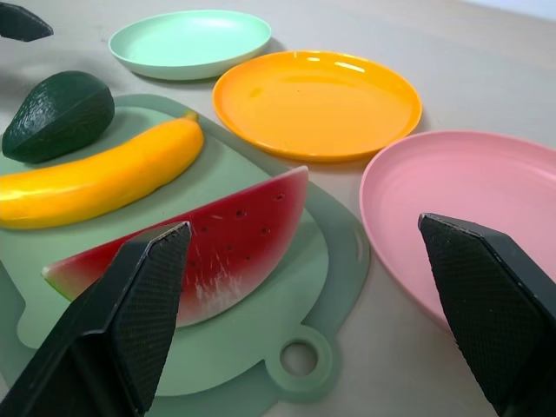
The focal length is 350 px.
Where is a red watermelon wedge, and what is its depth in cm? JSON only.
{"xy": [241, 232], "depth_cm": 17.7}
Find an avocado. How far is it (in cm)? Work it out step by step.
Location: (66, 112)
Endpoints: (40, 83), (68, 152)
Span in pixels = √((68 - 40)² + (152 - 83)²) = 74 px
True span ≈ 5.6 cm
Depth = focal length · true span / span in pixels = 350 · 5.6 / 74 = 26.5 cm
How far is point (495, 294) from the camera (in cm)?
6.8
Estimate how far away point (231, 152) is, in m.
0.288
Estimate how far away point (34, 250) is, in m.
0.215
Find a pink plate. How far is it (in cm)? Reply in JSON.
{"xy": [491, 180], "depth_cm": 26.0}
